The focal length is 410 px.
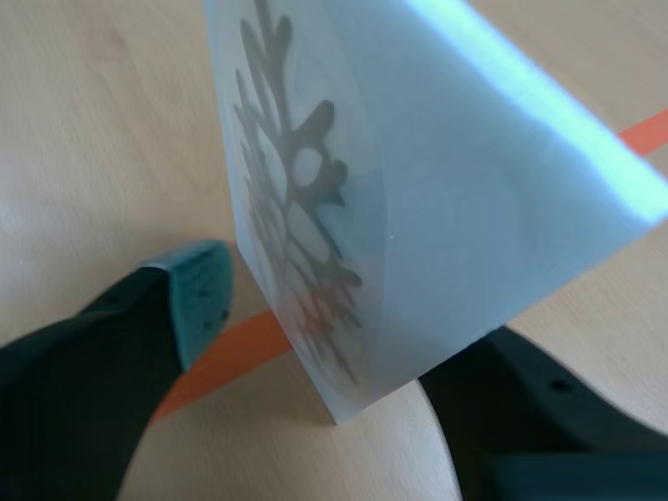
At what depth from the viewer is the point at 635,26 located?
0.316m

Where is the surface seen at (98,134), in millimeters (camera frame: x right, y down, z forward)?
(-131, -62, 218)

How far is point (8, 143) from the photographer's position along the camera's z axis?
0.210m

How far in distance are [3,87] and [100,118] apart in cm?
6.2

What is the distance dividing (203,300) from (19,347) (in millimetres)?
45

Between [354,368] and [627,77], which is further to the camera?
[627,77]

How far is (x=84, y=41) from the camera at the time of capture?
0.832ft

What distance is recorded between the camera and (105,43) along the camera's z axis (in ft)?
0.834

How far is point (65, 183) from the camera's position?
0.201 metres

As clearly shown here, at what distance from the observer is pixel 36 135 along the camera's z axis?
0.215 m

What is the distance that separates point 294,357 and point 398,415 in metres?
0.048

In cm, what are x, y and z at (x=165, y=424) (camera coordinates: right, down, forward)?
(-6.6, 6.7, 15.3)

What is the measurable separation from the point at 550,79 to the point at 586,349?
0.188 meters

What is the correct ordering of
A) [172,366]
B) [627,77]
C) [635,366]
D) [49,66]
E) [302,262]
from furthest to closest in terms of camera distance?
[627,77] > [49,66] > [635,366] > [302,262] > [172,366]

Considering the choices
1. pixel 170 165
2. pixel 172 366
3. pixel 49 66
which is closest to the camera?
pixel 172 366

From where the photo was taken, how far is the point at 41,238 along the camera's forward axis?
0.186 metres

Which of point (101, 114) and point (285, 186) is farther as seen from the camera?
point (101, 114)

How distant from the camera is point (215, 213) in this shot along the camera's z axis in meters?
0.201

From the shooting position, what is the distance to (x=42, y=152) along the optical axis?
0.686ft

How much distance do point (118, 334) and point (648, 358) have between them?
0.216 m

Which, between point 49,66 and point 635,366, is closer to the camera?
point 635,366

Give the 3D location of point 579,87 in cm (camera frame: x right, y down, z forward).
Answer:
(16.3, -11.0, 27.4)

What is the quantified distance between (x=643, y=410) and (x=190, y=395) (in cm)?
19.0
